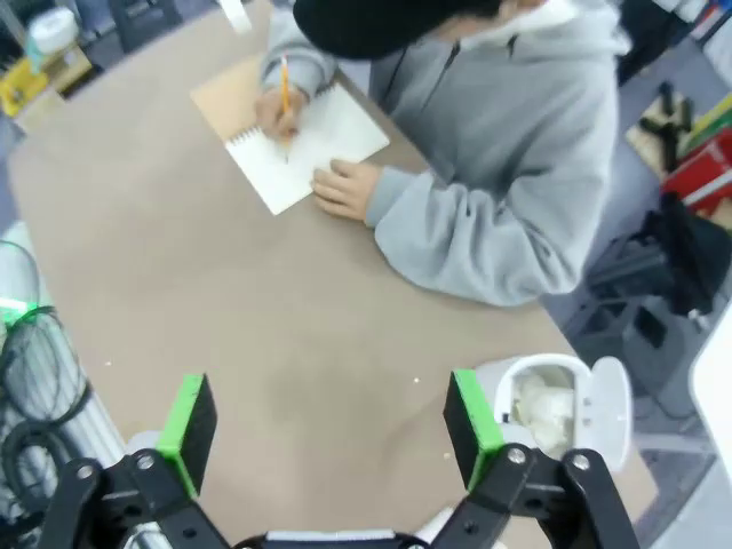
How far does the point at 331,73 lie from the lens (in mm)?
607

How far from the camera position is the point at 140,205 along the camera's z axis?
55.8 cm

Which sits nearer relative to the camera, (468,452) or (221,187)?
(468,452)

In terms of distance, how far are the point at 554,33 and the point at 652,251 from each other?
1.141 meters

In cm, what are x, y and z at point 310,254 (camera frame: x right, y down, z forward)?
(-7.6, -3.9, 56.1)

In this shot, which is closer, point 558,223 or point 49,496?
point 558,223

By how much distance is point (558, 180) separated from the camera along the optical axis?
1.536 ft

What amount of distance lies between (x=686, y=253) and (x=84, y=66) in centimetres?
263.9

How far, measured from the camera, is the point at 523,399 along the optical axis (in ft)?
1.543

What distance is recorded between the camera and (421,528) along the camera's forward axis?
48.6 cm

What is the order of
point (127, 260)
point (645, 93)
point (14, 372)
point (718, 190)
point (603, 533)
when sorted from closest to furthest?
point (603, 533), point (127, 260), point (14, 372), point (718, 190), point (645, 93)

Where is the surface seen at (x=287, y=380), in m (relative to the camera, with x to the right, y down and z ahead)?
(-0.102, 0.126, 0.522)

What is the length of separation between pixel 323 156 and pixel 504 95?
0.902ft

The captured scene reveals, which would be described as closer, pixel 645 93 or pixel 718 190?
pixel 718 190

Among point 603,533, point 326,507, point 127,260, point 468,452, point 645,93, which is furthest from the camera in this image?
point 645,93

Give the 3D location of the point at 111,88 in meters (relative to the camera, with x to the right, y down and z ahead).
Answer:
(-0.470, -0.357, 0.603)

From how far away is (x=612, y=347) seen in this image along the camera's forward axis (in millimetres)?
1135

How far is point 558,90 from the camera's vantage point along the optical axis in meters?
0.421

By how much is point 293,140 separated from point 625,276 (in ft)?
4.325

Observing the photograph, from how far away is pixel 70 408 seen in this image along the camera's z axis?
60.4cm

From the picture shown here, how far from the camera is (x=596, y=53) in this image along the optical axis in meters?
0.384

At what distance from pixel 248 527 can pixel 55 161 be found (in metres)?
0.672

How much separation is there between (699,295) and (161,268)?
4.882ft
